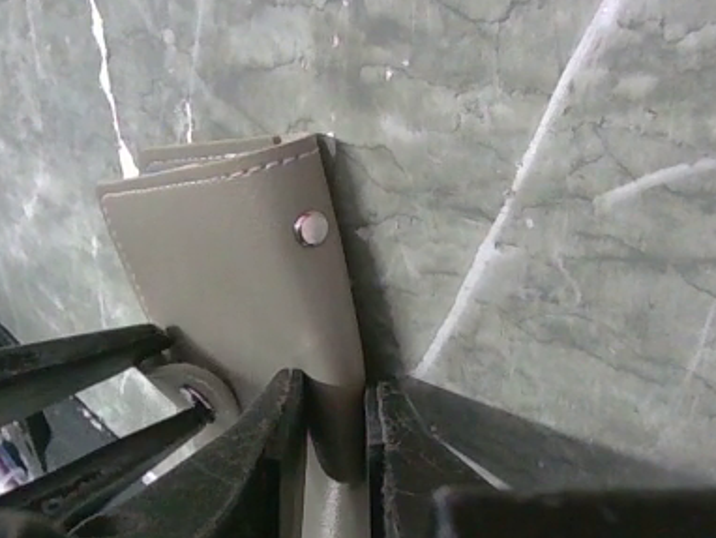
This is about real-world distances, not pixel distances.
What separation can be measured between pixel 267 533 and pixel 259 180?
68mm

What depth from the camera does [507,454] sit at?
13.3 centimetres

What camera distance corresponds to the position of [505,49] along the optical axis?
10.3 centimetres

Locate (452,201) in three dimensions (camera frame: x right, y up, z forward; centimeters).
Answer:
(1.5, 1.1, 12.0)

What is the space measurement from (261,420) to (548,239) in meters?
0.052

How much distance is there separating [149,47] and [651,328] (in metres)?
0.127

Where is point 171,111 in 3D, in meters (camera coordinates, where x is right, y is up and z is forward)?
(-0.043, 0.036, 0.173)

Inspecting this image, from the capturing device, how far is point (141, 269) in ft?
0.583

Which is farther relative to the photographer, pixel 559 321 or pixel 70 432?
pixel 70 432

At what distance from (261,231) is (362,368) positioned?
1.36 inches

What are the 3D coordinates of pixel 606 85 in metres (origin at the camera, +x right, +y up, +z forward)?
(0.032, 0.023, 0.094)

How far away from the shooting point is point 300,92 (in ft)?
0.452

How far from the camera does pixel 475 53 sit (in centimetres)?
10.7

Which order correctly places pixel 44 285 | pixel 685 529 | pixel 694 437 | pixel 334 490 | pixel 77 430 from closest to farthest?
pixel 685 529, pixel 694 437, pixel 334 490, pixel 44 285, pixel 77 430

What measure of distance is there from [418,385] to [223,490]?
0.065 m

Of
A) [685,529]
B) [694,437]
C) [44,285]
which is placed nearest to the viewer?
[685,529]

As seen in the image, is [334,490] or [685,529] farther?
[334,490]

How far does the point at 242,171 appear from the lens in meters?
0.135

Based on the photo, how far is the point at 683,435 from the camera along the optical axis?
104mm

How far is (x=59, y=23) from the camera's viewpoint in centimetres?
19.8

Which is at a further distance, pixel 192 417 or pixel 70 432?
pixel 70 432

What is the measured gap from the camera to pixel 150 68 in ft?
0.568

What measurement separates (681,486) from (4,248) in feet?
0.958
